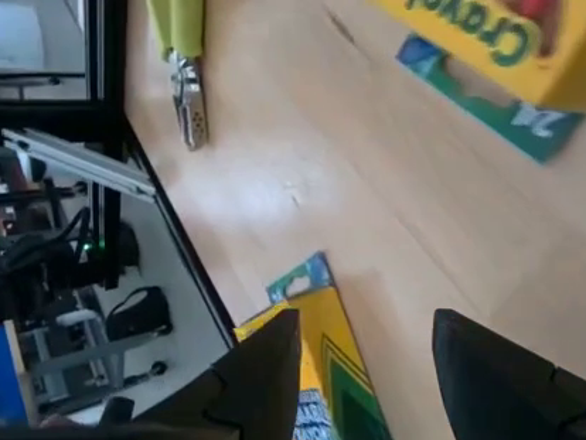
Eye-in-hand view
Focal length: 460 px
> Give the end-effector-frame move to the yellow-and-green cardboard crayon box at (549, 47), all three parts.
a. 0.039 m to the right / 0.063 m up / 0.016 m forward
b. 0.039 m to the left / 0.063 m down / 0.016 m forward
c. 0.039 m to the left / 0.063 m up / 0.016 m forward
d. 0.039 m to the right / 0.063 m down / 0.016 m forward
a.
